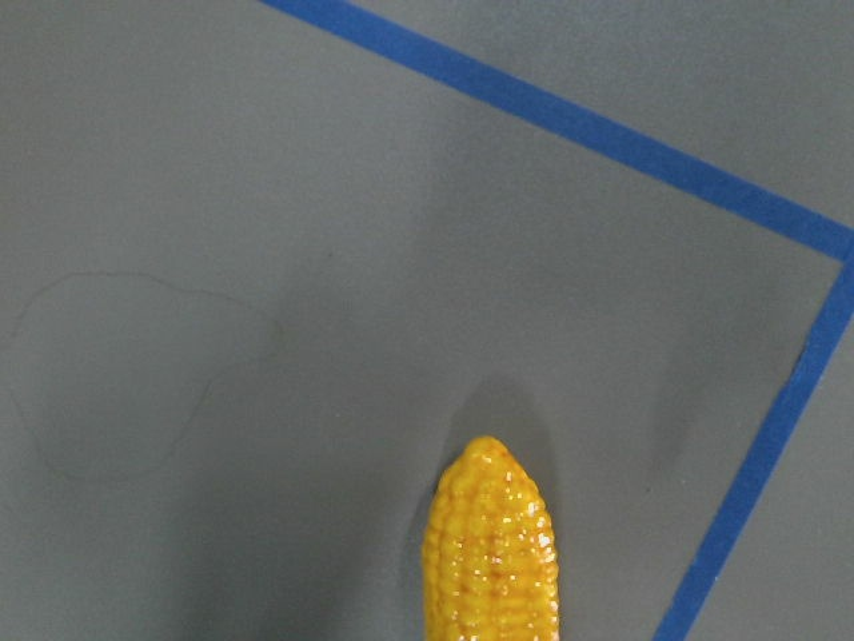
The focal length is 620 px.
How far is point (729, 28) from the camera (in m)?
0.175
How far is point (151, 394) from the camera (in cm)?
18.9
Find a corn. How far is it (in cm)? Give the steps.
Position in the image: (487, 550)
Endpoints: (423, 541), (552, 537)
Span in pixels = √((552 - 423)² + (541 - 537)²) = 129 px
Real span ≈ 3.6 cm
Distance from the camera = focal length × real span / span in pixels = 620 × 3.6 / 129 = 17.3 cm
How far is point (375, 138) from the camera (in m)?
0.179
